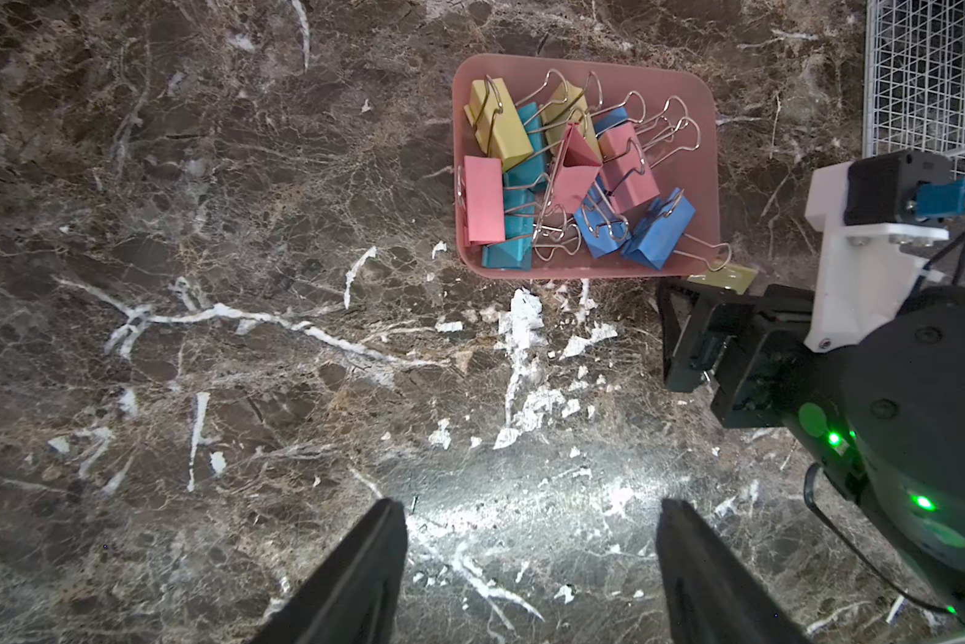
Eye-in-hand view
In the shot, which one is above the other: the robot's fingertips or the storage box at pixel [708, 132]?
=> the storage box at pixel [708, 132]
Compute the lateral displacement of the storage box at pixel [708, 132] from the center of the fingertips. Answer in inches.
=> 5.6 inches to the right
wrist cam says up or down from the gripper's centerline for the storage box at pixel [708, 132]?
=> up
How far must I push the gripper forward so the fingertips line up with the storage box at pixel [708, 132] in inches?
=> 11.3 inches
